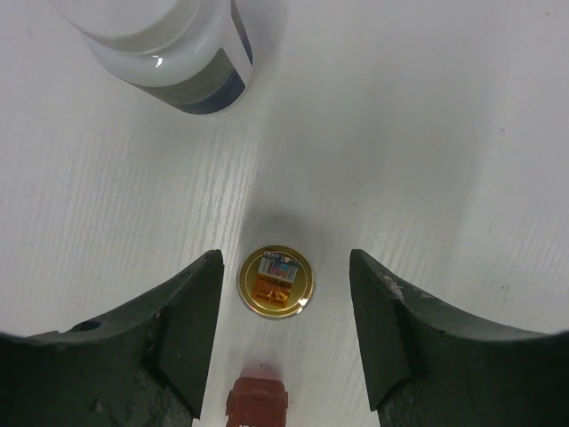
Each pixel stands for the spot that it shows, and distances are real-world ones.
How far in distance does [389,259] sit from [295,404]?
3.74 inches

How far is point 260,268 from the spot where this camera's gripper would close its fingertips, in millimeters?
21

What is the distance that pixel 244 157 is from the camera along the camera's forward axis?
175 mm

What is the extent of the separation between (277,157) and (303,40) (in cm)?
5.8

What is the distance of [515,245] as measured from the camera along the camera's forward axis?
17.7cm

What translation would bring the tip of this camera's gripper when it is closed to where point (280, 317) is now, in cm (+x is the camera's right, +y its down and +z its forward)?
(-0.2, 3.2, 2.1)

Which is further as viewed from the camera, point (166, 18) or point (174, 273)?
point (174, 273)

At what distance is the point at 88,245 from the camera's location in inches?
7.11

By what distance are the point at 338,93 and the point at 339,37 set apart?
0.088 feet

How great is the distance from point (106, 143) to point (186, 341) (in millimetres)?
124

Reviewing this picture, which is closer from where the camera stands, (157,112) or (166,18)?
(166,18)

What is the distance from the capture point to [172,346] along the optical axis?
84 millimetres

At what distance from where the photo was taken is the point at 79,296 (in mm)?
184

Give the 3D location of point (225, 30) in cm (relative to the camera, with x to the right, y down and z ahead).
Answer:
(-2.1, -5.8, 11.0)

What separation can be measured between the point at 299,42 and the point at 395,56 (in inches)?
1.87

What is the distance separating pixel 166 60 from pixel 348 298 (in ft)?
0.45

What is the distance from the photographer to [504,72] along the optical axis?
6.62 inches

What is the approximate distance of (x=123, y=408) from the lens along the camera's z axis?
0.06 metres

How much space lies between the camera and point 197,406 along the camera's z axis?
0.11 metres

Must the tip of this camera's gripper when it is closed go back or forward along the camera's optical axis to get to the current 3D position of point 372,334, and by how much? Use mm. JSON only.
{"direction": "back", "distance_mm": 40}

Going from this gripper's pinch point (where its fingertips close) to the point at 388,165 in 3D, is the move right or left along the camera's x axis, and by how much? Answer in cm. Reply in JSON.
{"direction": "right", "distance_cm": 5.2}

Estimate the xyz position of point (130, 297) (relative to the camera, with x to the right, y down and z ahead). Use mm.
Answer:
(-85, 45, 183)

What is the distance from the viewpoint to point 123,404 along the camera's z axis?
6.3cm

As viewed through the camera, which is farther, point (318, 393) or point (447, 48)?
point (318, 393)

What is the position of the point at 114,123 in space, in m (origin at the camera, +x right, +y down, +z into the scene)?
(-0.089, -0.045, 0.174)
